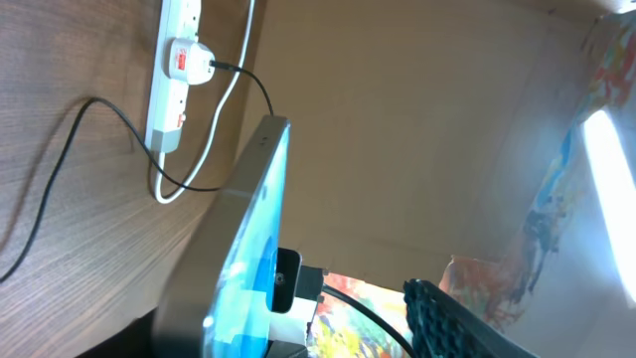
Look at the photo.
Q1. The surface at (529, 226) is how far from the camera? (in cm) A rough figure will do. Say it as you would aloud.
A1. two hundred forty-four centimetres

Q2. camera to the surface at (571, 318) distance pls
(in cm) A rough figure will do. Say it as you would aloud.
A2. two hundred fifty-eight centimetres

Q3. Need the farther of the surface at (592, 313) and the surface at (547, 104) from the camera.
A3. the surface at (592, 313)

